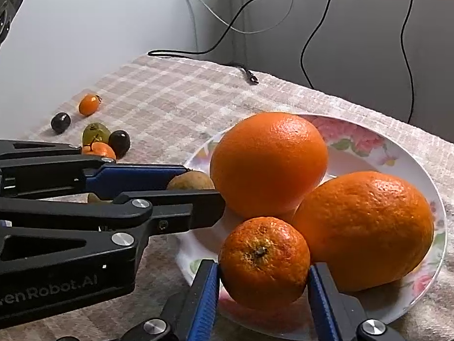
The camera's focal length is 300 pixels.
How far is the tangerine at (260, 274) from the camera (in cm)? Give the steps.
Physical span ≈ 3.8 cm
Endpoints: (252, 310), (275, 218)
Apparent span = √((275 - 252)² + (310 - 218)²) = 95 px
Distance = focal length · physical span / apparent span = 300 · 3.8 / 95 = 12.0 cm
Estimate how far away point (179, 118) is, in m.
0.304
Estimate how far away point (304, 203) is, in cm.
14.6
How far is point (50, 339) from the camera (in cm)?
14.3
